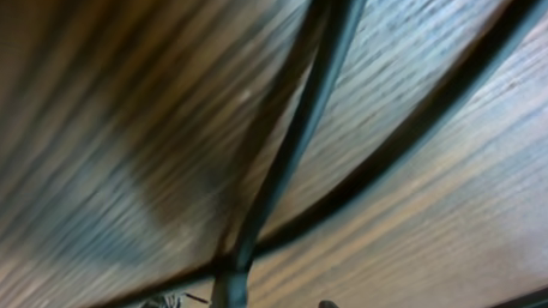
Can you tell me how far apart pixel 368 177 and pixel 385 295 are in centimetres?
9.6

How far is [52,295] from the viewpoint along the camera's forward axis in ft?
0.342

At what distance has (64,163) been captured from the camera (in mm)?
66

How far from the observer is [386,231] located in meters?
0.115

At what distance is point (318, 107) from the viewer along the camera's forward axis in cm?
6.4

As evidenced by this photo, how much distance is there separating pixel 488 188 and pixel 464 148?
0.026 m

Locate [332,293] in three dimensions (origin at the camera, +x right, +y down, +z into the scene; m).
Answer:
(0.022, 0.053, 0.146)

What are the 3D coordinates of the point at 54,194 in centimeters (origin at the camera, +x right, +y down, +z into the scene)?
(-4.2, 0.8, 7.2)

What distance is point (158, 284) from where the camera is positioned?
0.111m

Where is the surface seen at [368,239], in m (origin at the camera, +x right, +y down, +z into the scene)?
(0.028, 0.025, 0.116)

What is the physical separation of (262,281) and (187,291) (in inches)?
0.94

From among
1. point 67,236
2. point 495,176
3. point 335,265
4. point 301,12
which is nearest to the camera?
point 301,12

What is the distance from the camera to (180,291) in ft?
0.384

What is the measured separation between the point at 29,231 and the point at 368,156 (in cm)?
7.4

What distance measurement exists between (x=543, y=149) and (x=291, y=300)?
9.3 centimetres

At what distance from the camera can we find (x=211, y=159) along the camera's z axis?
0.073 m

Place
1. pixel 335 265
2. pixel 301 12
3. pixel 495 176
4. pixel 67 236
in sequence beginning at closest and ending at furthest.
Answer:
pixel 301 12, pixel 67 236, pixel 495 176, pixel 335 265

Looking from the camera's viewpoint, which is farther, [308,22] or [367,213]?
[367,213]

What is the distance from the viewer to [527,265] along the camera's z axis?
17.8 centimetres

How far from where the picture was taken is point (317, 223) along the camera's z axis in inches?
3.95

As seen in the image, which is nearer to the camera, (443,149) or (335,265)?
(443,149)

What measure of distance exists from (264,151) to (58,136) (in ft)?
0.117
